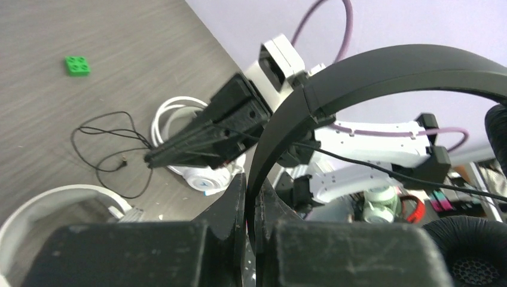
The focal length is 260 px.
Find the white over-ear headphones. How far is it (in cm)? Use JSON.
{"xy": [208, 180], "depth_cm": 52.1}
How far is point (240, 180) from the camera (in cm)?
12.2
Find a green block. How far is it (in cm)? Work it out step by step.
Pixel: (78, 68)
Endpoints: (77, 56), (77, 76)
Size in the image = 76 − 56 = 20 px
True size ≈ 3.8 cm
Distance = focal length × true size / size in the image = 260 × 3.8 / 20 = 49.4 cm
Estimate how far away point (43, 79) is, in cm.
45.4
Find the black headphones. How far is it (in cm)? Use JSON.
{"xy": [405, 68], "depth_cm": 7.9}
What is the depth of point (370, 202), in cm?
83.5
